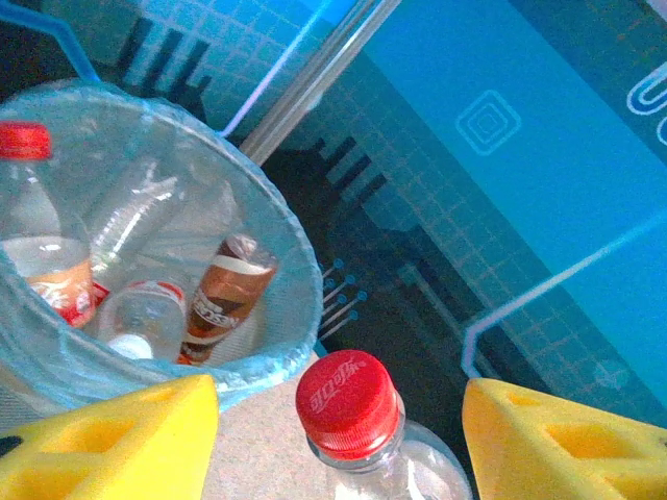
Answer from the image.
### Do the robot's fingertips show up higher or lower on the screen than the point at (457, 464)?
Higher.

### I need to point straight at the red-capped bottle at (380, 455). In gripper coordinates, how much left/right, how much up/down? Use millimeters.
13 mm to the right / 38 mm down.

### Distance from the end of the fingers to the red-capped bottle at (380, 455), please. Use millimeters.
Approximately 42 mm.

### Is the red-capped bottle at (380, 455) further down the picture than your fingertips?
Yes.

